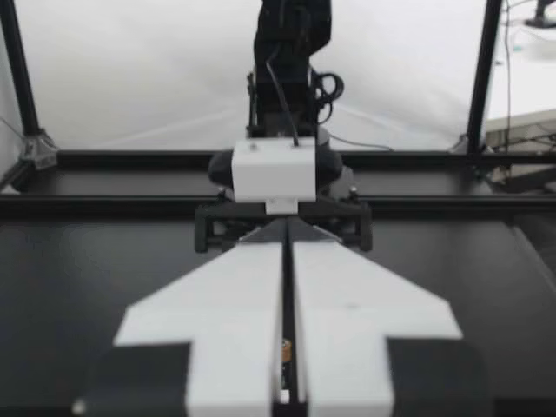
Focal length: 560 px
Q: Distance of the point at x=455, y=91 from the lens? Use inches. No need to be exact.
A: 36 in
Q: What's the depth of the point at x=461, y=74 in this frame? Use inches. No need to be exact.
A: 35 in
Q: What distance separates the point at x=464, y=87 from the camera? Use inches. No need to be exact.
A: 36 in
